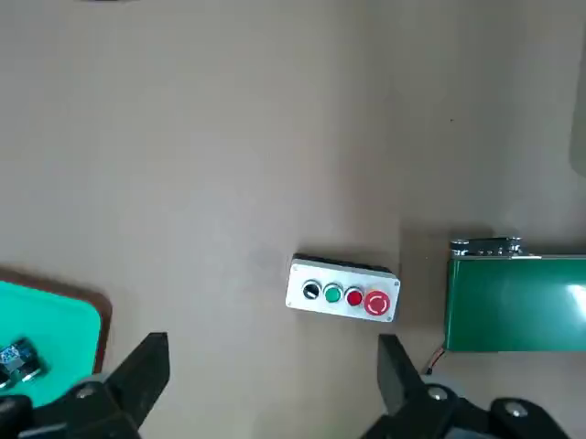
**Question:** distance from camera to the surface at 80,45? Tell me briefly.
**Answer:** About 56cm from the camera.

**Question:** I want to know how far the control box near 341,293 is from the camera. Tell me briefly.
**Answer:** Approximately 54cm.

**Question:** Estimate the distance between the camera and the surface at 447,236. Tell me briefly.
**Answer:** Maybe 60cm.

**Question:** The control box near 341,293 and the surface at 441,49: distance? Tell me briefly.
**Answer:** Roughly 41cm.

**Question:** Measure how far the surface at 307,25 and the surface at 80,45 are from each other. Tell me briefly.
**Answer:** Around 36cm, point to point.

**Question:** What is the distance between the surface at 289,166 and the surface at 476,333, measured point to point? Tell me briefly.
**Answer:** It's about 40cm.

**Question:** depth check: the surface at 20,388 vs the surface at 476,333, which is farther
Tell me briefly.
**Answer:** It's the surface at 20,388.

